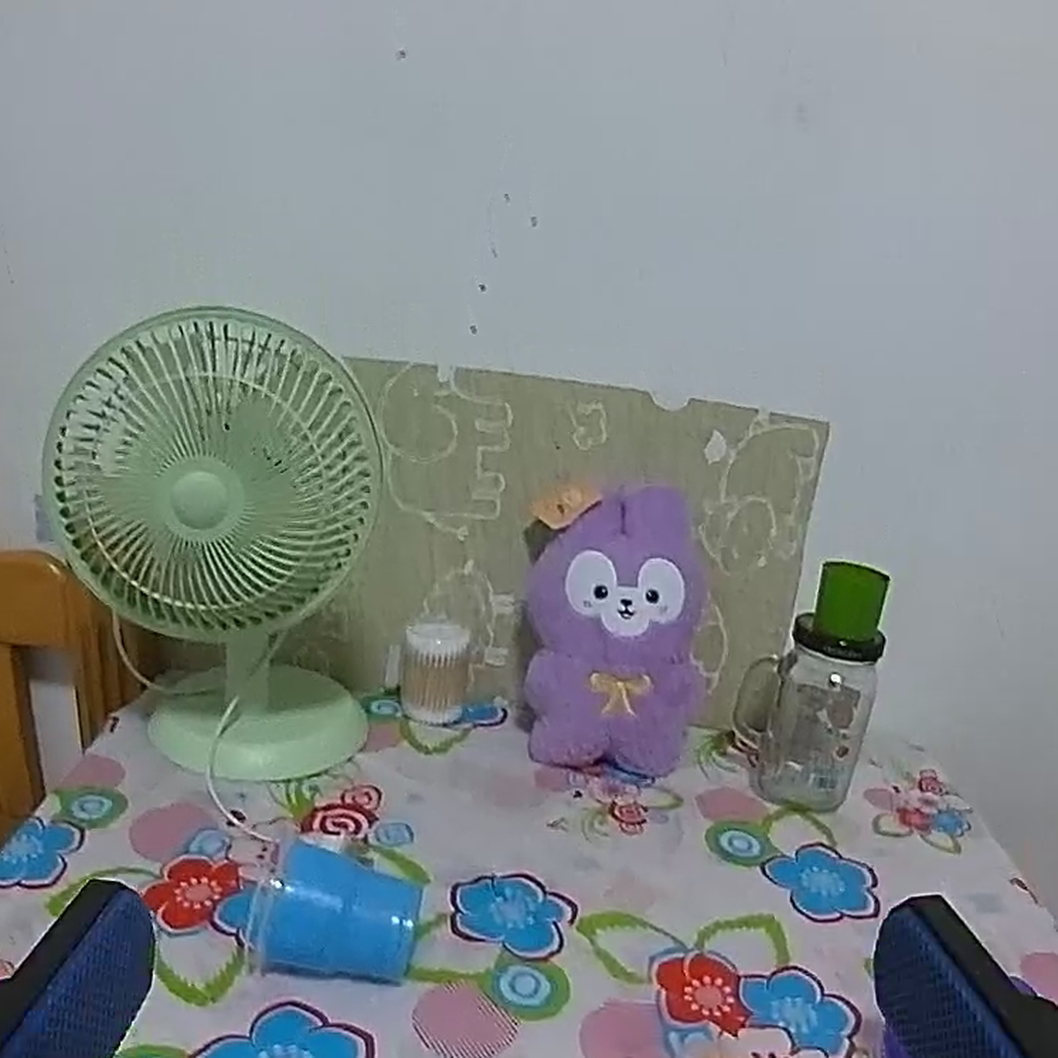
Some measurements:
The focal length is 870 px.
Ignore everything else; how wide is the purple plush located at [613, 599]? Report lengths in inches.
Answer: Around 4.9 inches.
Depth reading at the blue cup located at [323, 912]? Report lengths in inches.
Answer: Around 15.9 inches.
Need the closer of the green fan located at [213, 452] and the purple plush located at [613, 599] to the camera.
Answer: The green fan.
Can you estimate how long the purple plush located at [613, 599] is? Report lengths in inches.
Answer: Around 8.4 inches.
